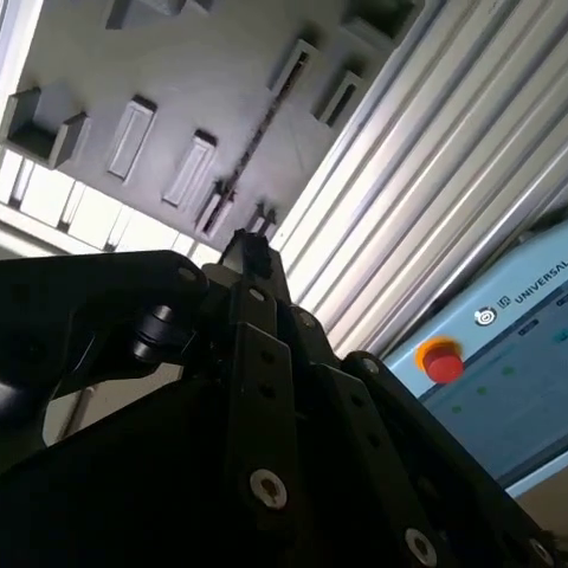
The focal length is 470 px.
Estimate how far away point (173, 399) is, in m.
0.082
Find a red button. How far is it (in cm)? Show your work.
Position in the image: (444, 366)
Edges: (435, 346), (449, 381)
Apparent size = sqrt((449 - 435)^2 + (381 - 346)^2) = 38 px
Physical size ≈ 3.0 cm
Distance = focal length * physical size / apparent size = 470 * 3.0 / 38 = 37.1 cm
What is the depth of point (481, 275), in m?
0.364
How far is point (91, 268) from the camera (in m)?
0.096
